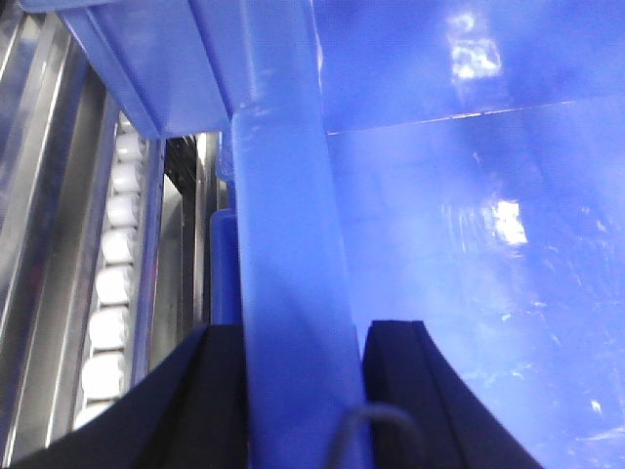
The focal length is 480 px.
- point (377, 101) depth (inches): 11.5
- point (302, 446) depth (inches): 3.4
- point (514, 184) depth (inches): 11.7
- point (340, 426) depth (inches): 3.4
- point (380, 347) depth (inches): 3.7
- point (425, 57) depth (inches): 10.4
